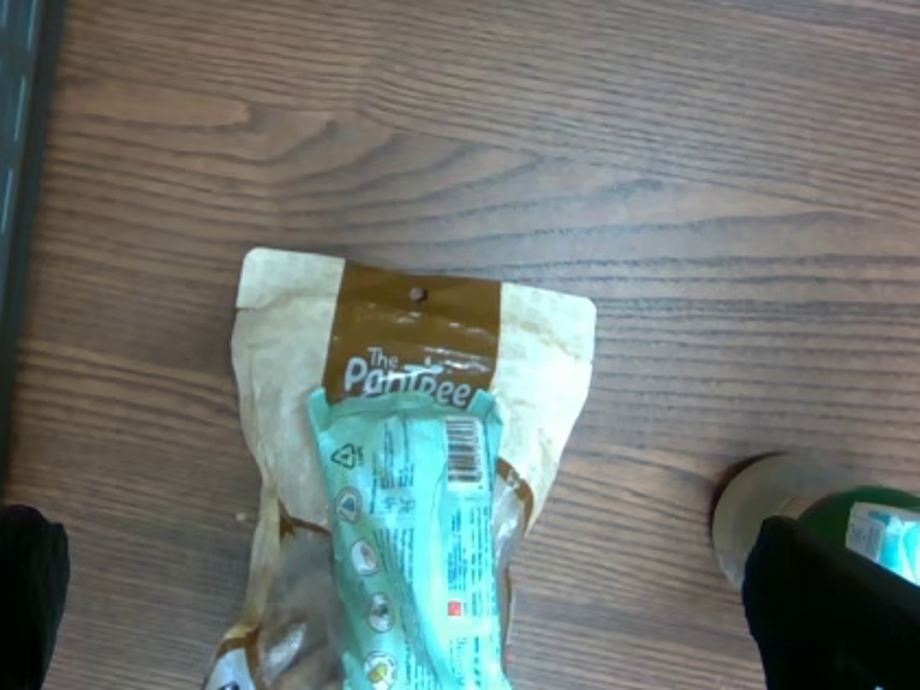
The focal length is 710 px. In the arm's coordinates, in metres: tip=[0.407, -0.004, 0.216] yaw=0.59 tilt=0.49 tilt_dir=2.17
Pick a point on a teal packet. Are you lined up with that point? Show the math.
Teal packet: at (407, 448)
Going straight down, the gripper lands at: (397, 402)
Offset right in the picture ≈ 0.004 m
Offset up in the picture ≈ -0.016 m
Picture right, in the arm's axes = (cos(yaw), sin(yaw)) = (cos(0.59), sin(0.59)) = (0.831, 0.556)
Picture up, in the arm's axes = (-sin(yaw), cos(yaw)) = (-0.556, 0.831)
Move = offset right · picture right + offset up · picture up = 0.004 · (0.831, 0.556) + (-0.016) · (-0.556, 0.831) = (0.012, -0.011) m
Target = tip + move = (0.407, -0.004) + (0.012, -0.011) = (0.419, -0.015) m
Length of the move = √(0.012² + (-0.011)²) = 0.016 m
Lined up (within 0.02 m)? 0.016 < 0.02, so yes
